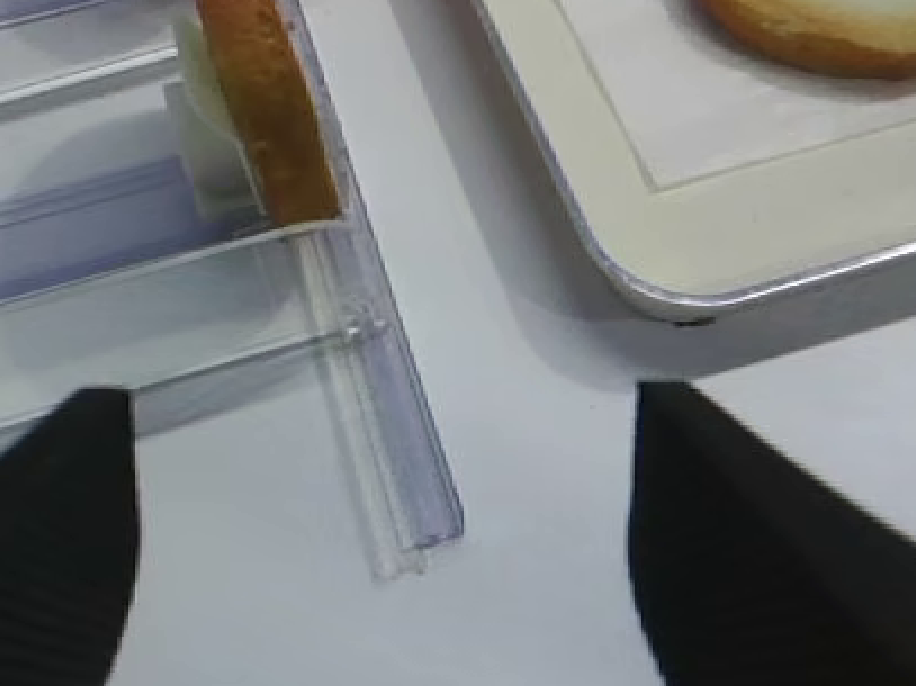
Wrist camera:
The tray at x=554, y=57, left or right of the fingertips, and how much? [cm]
right 6.3 cm
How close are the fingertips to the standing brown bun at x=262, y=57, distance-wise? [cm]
about 16.2 cm
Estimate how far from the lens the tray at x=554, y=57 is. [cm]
about 37.7 cm
